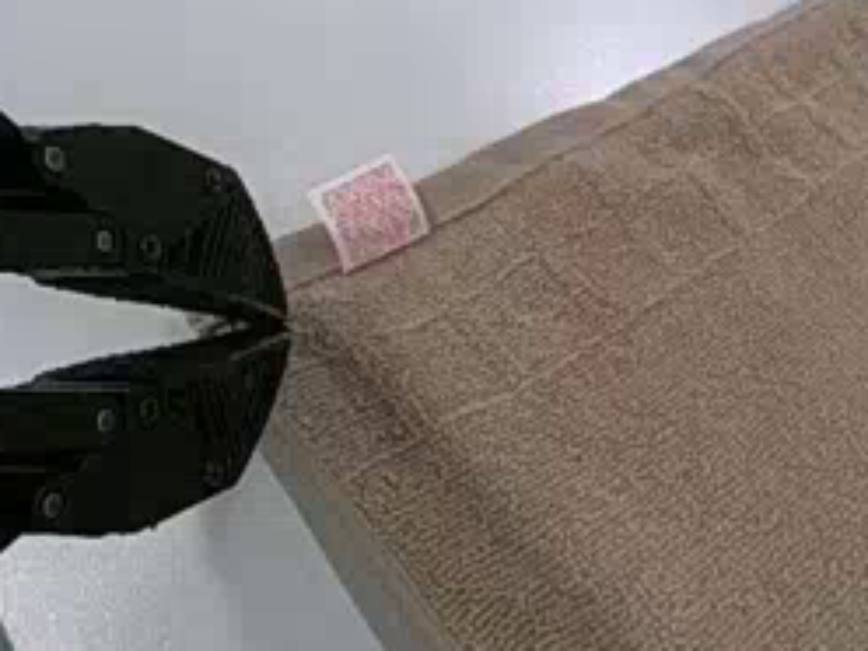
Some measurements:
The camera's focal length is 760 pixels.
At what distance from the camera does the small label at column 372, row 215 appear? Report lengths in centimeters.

22.7

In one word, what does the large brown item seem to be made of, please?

Fabric

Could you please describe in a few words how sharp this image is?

Somewhat blurry and low-resolution

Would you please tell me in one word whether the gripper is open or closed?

Closed

